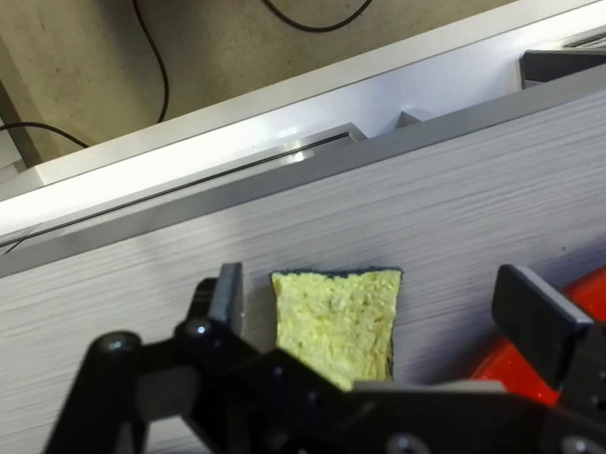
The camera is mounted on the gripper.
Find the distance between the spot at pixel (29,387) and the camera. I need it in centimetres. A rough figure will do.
21 cm
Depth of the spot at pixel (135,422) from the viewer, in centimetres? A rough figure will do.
9 cm
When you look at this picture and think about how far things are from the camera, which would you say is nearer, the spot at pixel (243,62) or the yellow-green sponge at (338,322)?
The yellow-green sponge at (338,322)
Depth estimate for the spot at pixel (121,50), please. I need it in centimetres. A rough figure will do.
99 cm
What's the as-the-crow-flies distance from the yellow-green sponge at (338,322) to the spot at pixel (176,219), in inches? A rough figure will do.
3 in
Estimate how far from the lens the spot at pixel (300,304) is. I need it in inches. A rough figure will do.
7 in
